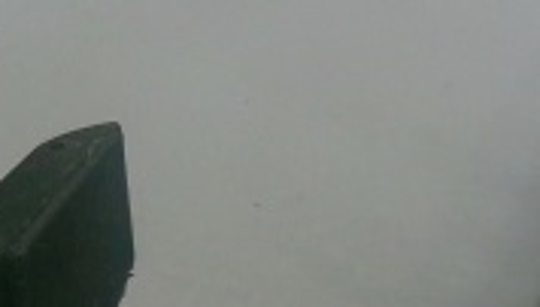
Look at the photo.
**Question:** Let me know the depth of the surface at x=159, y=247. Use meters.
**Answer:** about 0.211 meters

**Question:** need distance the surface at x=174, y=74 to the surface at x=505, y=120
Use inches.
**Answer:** about 4.9 inches

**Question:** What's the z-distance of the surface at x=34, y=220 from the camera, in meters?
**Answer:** about 0.076 meters

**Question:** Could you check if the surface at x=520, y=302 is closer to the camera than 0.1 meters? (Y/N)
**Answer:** N

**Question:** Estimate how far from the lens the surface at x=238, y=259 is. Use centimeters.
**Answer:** about 20.3 centimeters

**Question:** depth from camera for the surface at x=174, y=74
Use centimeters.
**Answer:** about 26.1 centimeters

